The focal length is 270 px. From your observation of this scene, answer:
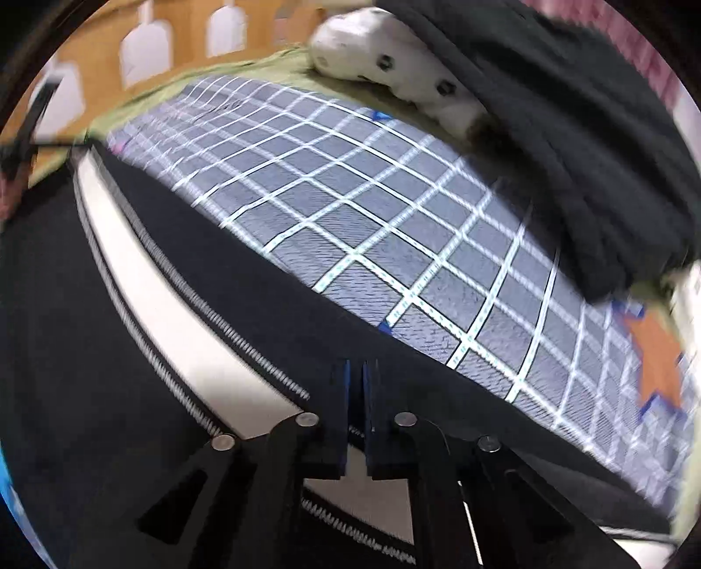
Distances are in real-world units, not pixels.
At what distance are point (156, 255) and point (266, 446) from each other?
0.483 feet

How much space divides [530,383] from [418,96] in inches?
14.62

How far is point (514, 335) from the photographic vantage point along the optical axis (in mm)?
150

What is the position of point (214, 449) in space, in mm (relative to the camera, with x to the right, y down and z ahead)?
(-38, 41, 57)

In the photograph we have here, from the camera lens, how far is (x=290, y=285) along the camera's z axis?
14.1 centimetres

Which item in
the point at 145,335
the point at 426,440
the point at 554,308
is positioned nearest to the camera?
the point at 426,440

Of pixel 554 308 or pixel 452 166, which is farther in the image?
pixel 452 166

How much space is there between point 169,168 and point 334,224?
190 millimetres

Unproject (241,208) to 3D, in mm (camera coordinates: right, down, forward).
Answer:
(-83, -66, 178)

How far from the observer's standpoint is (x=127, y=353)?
0.11m

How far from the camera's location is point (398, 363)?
0.408ft

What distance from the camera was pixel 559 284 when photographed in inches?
7.08

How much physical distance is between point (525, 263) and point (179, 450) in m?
0.26

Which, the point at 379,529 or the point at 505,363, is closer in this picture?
the point at 379,529

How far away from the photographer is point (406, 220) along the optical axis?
0.629 feet

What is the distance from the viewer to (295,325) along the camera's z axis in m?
0.13

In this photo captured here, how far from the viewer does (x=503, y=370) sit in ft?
0.45

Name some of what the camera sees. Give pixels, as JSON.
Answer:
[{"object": "dark garment", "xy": [570, 131]}, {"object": "pants", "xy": [66, 307]}, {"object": "white pillow", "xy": [386, 61]}]
